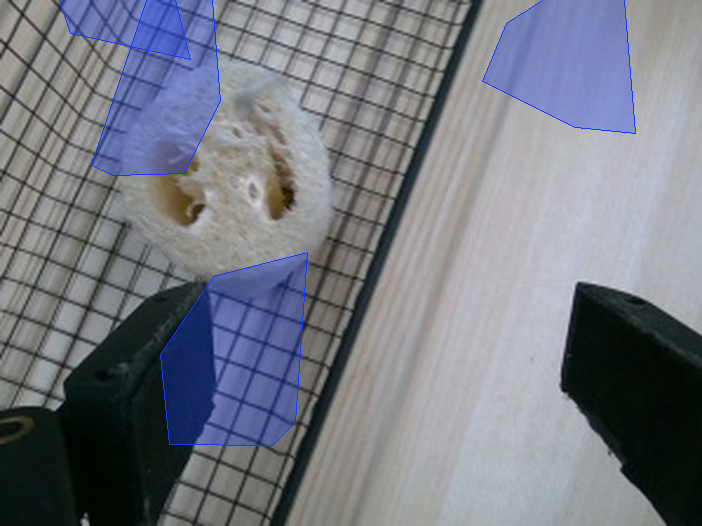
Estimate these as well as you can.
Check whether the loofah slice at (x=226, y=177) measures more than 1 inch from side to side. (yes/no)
Yes.
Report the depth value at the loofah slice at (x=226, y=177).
5.7 inches.
